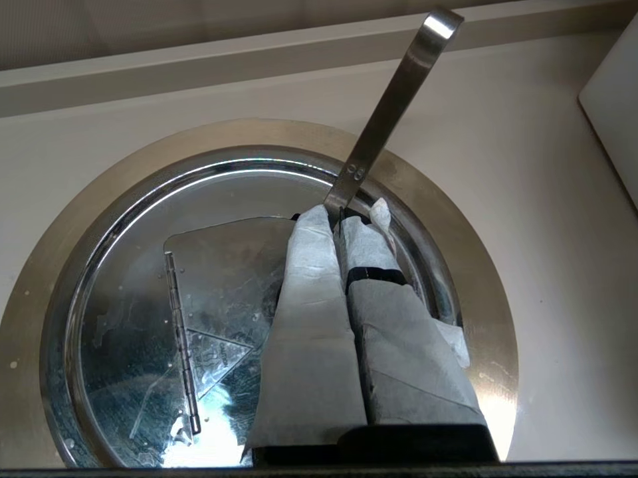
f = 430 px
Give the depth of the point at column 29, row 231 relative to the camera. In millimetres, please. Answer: 271 millimetres.
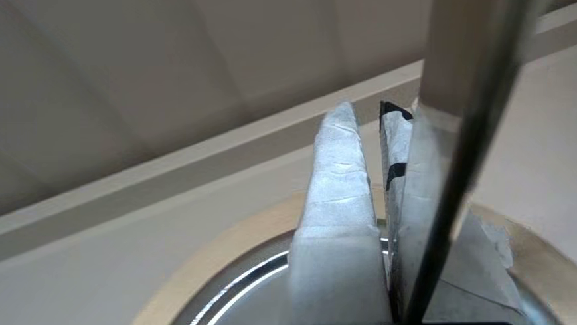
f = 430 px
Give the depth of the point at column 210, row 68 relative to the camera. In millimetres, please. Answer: 283 millimetres.
